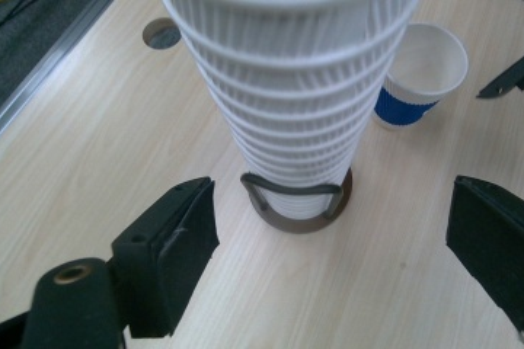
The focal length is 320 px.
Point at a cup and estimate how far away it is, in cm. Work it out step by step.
Position in the image: (428, 69)
Opposite edges: (404, 126), (445, 30)
Apparent size = √((445 − 404)² + (126 − 30)²) = 104 px
Physical size ≈ 9.6 cm
Distance = focal length × physical size / apparent size = 320 × 9.6 / 104 = 29.5 cm
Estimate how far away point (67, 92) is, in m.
0.36
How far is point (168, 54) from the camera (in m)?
0.38
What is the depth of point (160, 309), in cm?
7.1
